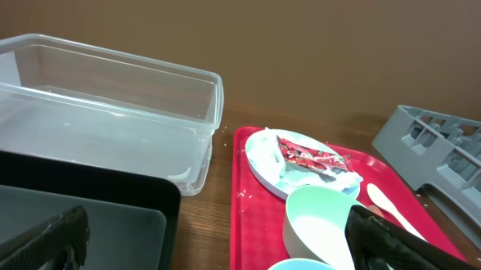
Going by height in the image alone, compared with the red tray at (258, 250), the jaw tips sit higher.
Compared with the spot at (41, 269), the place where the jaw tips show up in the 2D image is higher.
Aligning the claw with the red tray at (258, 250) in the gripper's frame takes 43mm right and 179mm down.
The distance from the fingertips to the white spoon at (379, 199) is 406mm.
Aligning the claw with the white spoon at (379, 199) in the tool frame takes 248mm right and 209mm down.
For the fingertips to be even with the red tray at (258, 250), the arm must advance 129mm.
